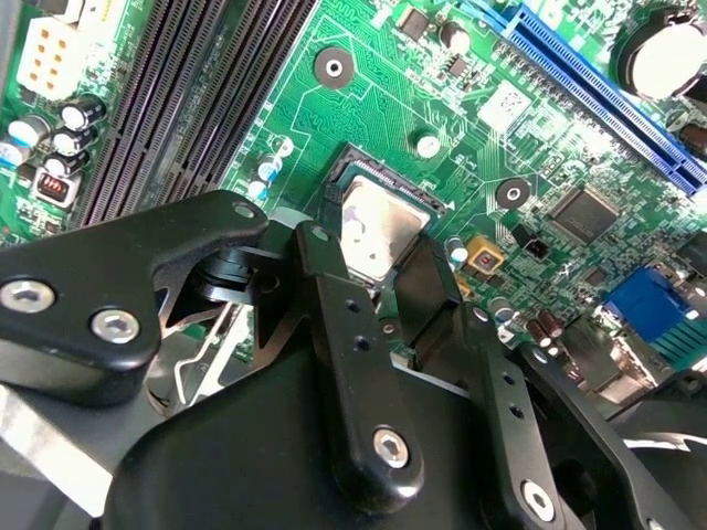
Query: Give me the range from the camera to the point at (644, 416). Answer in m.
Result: 0.139 m or so.
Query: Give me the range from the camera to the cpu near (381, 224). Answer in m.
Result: 0.152 m or so.
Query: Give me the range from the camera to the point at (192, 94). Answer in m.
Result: 0.132 m or so.
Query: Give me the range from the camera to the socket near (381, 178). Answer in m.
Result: 0.146 m or so.
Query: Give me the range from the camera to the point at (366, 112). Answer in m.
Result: 0.138 m or so.
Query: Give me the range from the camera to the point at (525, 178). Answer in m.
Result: 0.152 m or so.
